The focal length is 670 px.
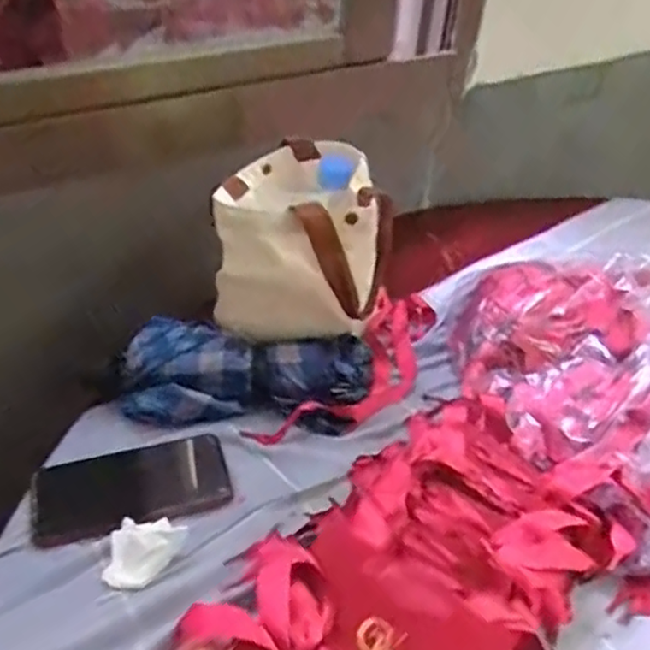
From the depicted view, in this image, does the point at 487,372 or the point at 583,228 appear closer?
the point at 487,372

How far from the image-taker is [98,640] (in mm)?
482

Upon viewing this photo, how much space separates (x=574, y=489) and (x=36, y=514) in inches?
17.63

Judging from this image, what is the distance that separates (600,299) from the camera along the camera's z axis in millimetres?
680

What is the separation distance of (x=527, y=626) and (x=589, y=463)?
0.19m

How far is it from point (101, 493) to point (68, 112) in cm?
36.0

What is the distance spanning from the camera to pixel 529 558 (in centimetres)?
50.4

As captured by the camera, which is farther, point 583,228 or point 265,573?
point 583,228

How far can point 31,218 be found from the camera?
2.400 ft

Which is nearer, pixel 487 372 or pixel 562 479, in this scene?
pixel 562 479

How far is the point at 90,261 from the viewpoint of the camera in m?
0.84

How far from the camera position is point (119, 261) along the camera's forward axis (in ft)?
2.85

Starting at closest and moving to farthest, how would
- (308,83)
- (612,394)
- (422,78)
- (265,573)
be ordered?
(265,573) < (612,394) < (308,83) < (422,78)

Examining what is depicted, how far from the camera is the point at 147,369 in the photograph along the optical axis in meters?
0.64

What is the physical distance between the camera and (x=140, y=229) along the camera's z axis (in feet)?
2.78

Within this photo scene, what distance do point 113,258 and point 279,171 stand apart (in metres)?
0.27

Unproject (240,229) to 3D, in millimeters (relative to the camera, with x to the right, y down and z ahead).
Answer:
(-75, -85, 604)

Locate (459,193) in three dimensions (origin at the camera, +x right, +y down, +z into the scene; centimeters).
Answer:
(20.7, -20.2, 103.6)

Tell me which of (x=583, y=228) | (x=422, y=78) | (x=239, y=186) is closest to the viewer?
(x=239, y=186)

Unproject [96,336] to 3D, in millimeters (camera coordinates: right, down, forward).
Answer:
(-316, 16, 932)

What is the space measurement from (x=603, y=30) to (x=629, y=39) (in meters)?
0.07

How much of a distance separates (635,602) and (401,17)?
796 mm

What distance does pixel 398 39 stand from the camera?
975mm
